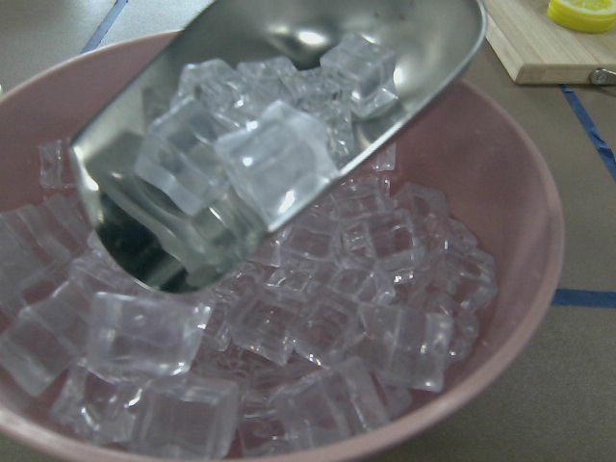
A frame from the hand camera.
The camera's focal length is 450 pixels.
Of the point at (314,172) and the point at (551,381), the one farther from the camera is the point at (551,381).
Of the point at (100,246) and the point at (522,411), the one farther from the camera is the point at (522,411).
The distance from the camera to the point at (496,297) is 16 cm.
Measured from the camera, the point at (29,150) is 18 cm away.
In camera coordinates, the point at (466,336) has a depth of 16 cm.
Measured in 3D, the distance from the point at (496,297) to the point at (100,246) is 15 cm.
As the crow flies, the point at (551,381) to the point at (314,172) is 17 cm.
